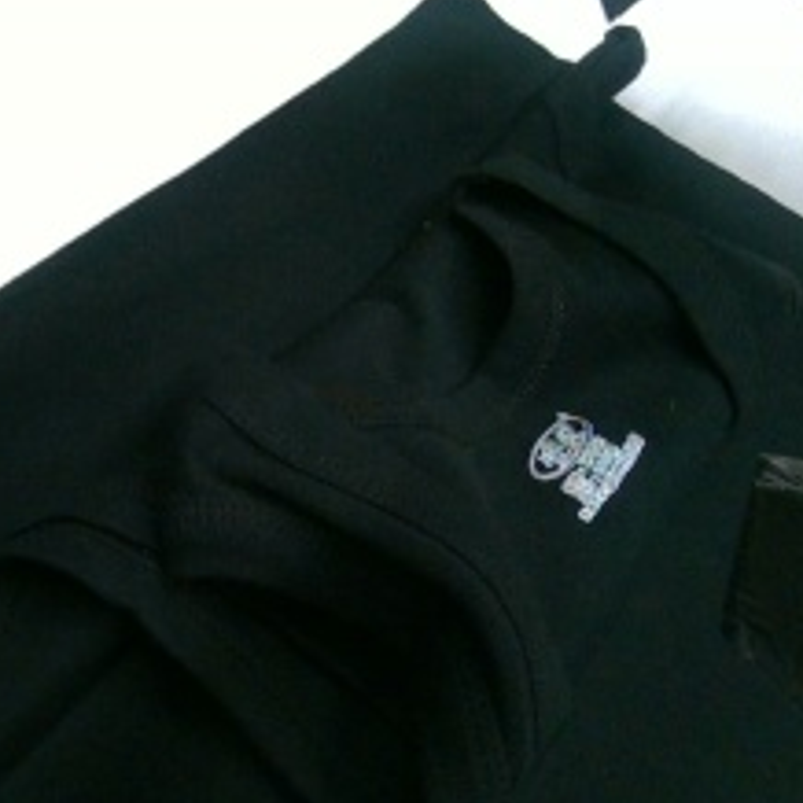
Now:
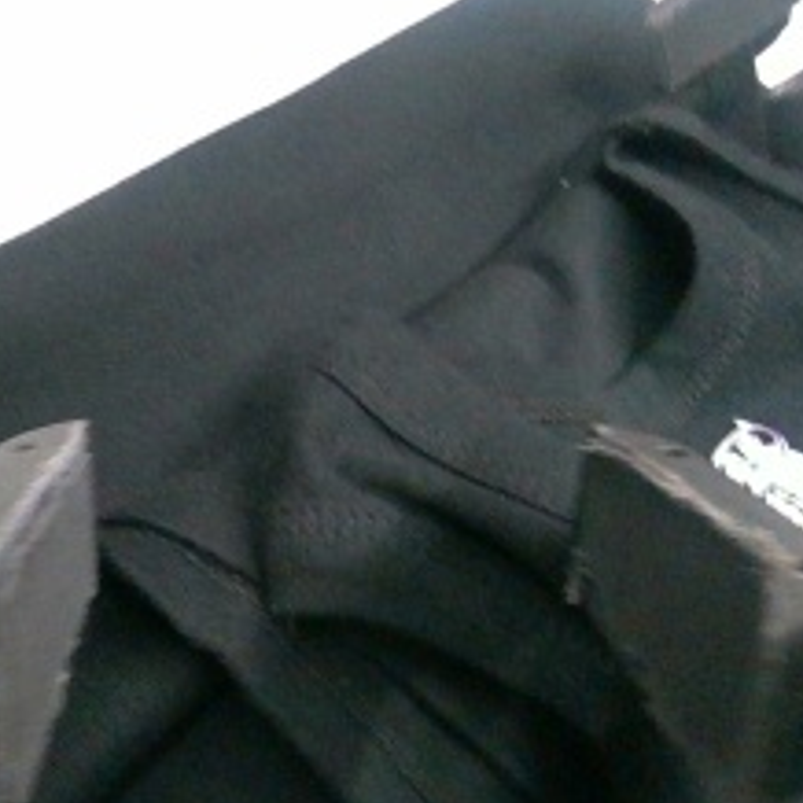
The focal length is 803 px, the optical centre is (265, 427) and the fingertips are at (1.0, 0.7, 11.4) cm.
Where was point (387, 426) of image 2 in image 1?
[251, 438]
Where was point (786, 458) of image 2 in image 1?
[590, 441]
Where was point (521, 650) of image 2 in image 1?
[351, 595]
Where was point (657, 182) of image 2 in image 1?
[491, 222]
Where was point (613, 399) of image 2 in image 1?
[452, 403]
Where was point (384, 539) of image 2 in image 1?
[245, 522]
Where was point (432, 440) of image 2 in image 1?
[283, 446]
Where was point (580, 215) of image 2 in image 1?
[432, 254]
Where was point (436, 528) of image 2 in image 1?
[283, 512]
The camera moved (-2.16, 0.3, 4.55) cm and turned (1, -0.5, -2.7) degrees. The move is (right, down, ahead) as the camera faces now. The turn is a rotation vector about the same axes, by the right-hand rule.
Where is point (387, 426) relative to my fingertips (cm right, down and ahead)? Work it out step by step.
Same point in image 1: (251, 438)
Lens distortion: small
With the camera's turn undone = (251, 438) rotated by (-1, 0.5, 2.7) degrees = (257, 452)
Parallax in x = 257 - 387 = -130 px
Pixels from centre = 257 - 265 = -8 px
Depth = (focal length × move right - pixels from centre × move ahead) / parallax = (803 × (-2.16) - (-8) × 4.55) / (-130) = (-1734.48 - (-36.4)) / (-130) = -1698.08 / (-130) = 13.1 cm
Right of the camera = (x - centre x) × depth / focal length = (387 - 265) × 13.1 / 803 = 2.0 cm
Down from the camera = (y - centre y) × depth / focal length = (426 - 427) × 13.1 / 803 = 0.0 cm
From the fingertips = (right, down, depth) - fingertips = (2.0, 0.0, 13.1) - (1.0, 0.7, 11.4) = (1.0, -0.7, 1.7) cm
Is that point where the fingertips would close? no
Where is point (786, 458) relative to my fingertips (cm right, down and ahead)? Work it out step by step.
Same point in image 1: (590, 441)
Lens distortion: small
With the camera's turn undone = (590, 441) rotated by (-1, 0.5, 2.7) degrees = (597, 471)
Parallax in x = 597 - 786 = -189 px
Pixels from centre = 597 - 265 = 332 px
Depth = (focal length × move right - pixels from centre × move ahead) / parallax = (803 × (-2.16) - 332 × 4.55) / (-189) = (-1734.48 - 1510.6) / (-189) = -3245.08 / (-189) = 17.2 cm
Right of the camera = (x - centre x) × depth / focal length = (786 - 265) × 17.2 / 803 = 11.2 cm
Down from the camera = (y - centre y) × depth / focal length = (458 - 427) × 17.2 / 803 = 0.7 cm
From the fingertips = (right, down, depth) - fingertips = (11.2, 0.7, 17.2) - (1.0, 0.7, 11.4) = (10.2, 0.0, 5.8) cm
Is that point where the fingertips would close? no
